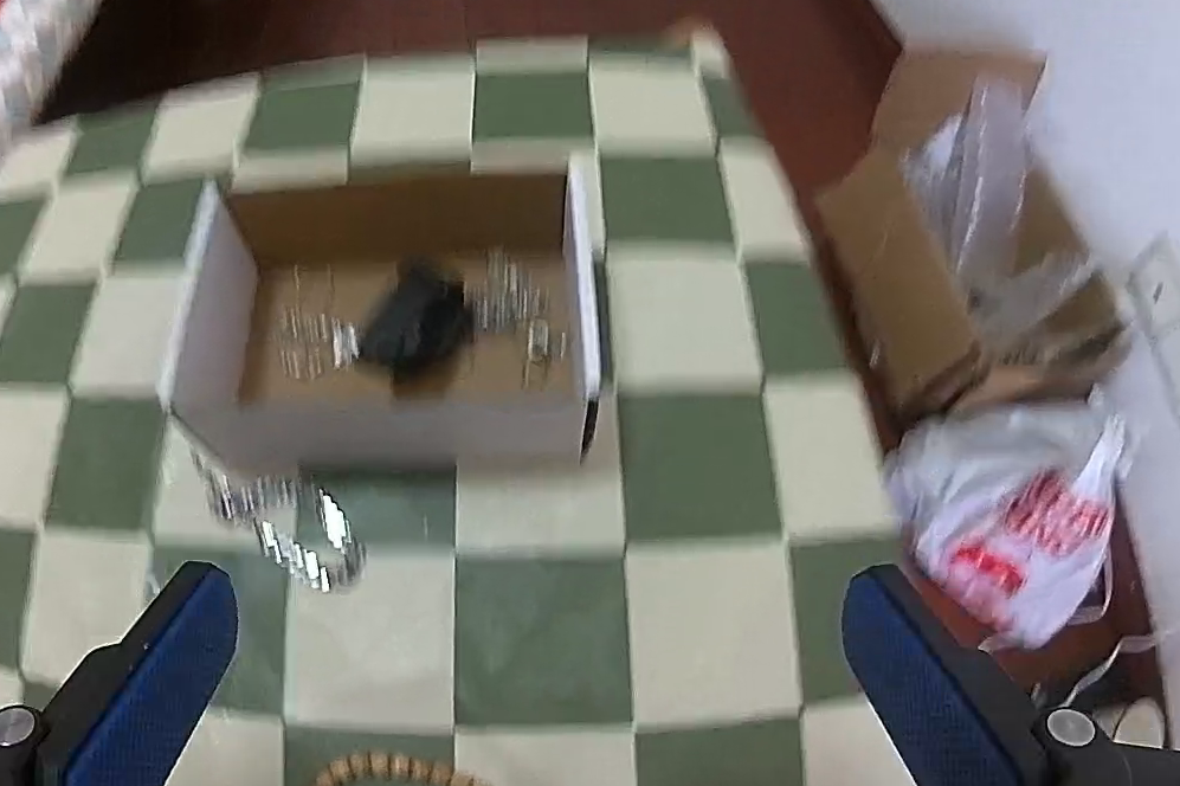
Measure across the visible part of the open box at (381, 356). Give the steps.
True size: about 13.6 cm
Endpoints: (377, 177), (385, 467)
Size in pixels = sqrt((385 - 377)^2 + (467 - 177)^2) = 290 px
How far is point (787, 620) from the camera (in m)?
0.297
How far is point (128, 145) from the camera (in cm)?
43.7
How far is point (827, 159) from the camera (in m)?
1.021
